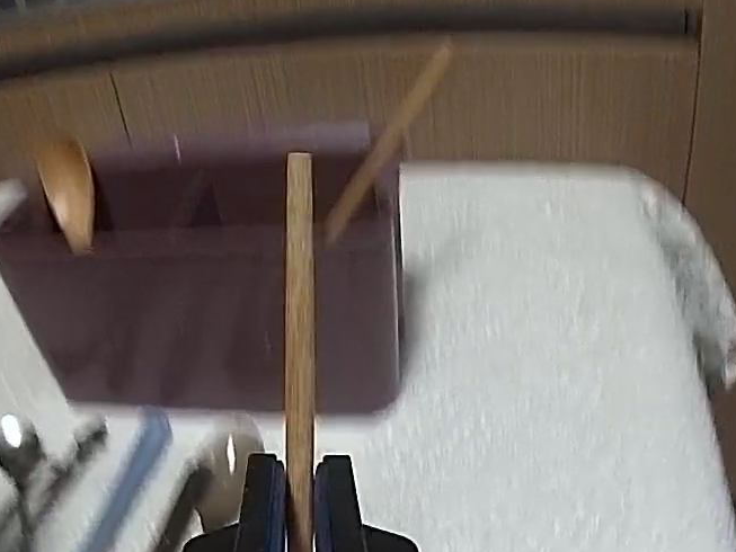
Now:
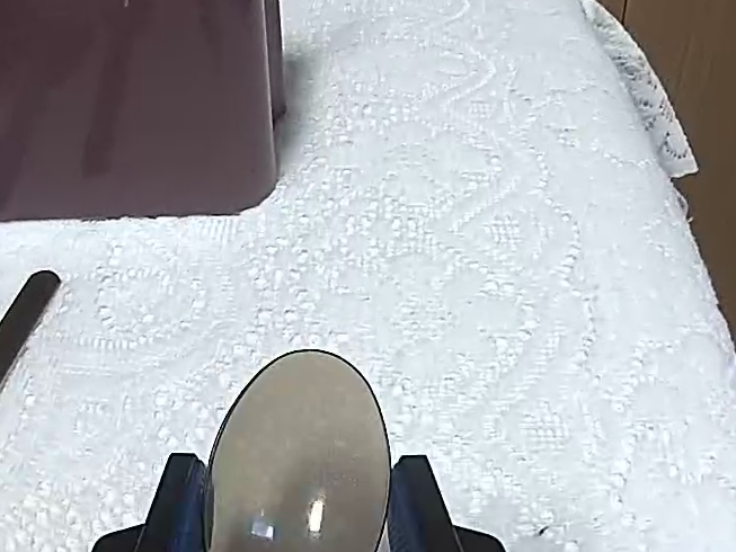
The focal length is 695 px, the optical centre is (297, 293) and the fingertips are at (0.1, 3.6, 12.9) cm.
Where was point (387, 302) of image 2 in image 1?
[480, 496]
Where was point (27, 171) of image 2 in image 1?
[201, 366]
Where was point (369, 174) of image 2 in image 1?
[469, 386]
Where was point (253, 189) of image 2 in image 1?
[383, 400]
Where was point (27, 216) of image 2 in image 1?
[203, 405]
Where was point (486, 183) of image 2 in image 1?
[556, 392]
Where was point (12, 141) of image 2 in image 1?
[188, 340]
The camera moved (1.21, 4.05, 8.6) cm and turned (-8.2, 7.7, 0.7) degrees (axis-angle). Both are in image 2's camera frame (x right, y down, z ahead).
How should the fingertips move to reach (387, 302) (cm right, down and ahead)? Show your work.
Same point in image 1: (480, 496)
Lens distortion: too large to triangulate
Depth: about 20.7 cm
Right of the camera = (x - centre x) * depth / focal length = (387 - 297) * 20.7 / 695 = 2.7 cm
Down from the camera = (y - centre y) * depth / focal length = (302 - 293) * 20.7 / 695 = 0.3 cm
Offset = (right, down, depth) - fingertips = (2.7, 0.3, 20.7) - (0.1, 3.6, 12.9) = (2.6, -3.3, 7.8) cm
Is that point where the fingertips would close? no
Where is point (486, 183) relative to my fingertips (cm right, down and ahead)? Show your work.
Same point in image 1: (556, 392)
Lens distortion: too large to triangulate
Depth: about 24.3 cm
Right of the camera: about 6.8 cm
Down from the camera: about -4.0 cm
Offset = (right, down, depth) - fingertips = (6.8, -4.0, 24.3) - (0.1, 3.6, 12.9) = (6.7, -7.6, 11.4) cm
Is that point where the fingertips would close? no
